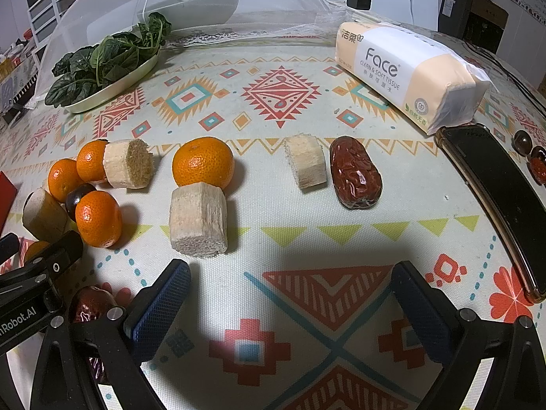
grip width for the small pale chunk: 1.9 cm.
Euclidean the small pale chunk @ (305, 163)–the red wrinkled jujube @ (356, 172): 2.7 cm.
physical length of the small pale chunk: 3.0 cm.
